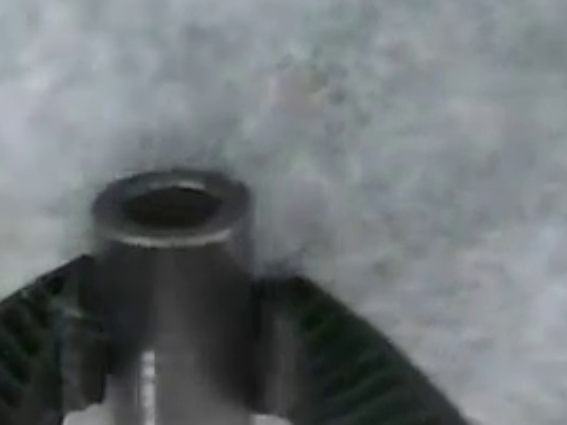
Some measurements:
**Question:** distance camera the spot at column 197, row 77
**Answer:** Depth: 0.112m.

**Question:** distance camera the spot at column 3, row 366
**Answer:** Depth: 0.104m.

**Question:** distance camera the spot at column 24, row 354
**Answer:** Depth: 0.106m.

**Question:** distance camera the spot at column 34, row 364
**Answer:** Depth: 0.104m.

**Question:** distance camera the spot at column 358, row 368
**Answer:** Depth: 0.109m.

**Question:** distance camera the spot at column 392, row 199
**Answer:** Depth: 0.120m.

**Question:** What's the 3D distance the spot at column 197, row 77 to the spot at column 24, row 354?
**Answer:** Roughly 0.037m in a straight line.

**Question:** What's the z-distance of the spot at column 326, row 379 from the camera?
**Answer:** The depth is 0.107m.

